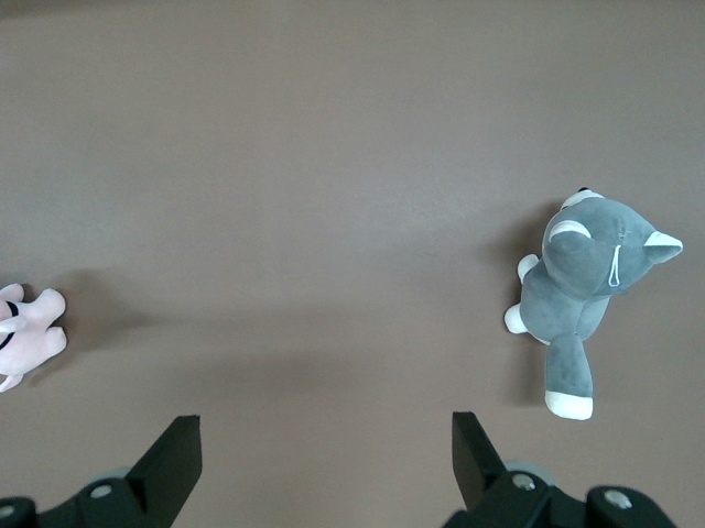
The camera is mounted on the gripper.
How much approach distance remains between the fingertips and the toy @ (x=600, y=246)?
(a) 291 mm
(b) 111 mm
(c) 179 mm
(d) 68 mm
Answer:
a
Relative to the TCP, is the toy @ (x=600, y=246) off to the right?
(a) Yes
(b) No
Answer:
a
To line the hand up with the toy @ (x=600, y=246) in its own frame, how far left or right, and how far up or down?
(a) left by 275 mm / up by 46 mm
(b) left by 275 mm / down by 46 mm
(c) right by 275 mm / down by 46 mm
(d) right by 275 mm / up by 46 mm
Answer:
d
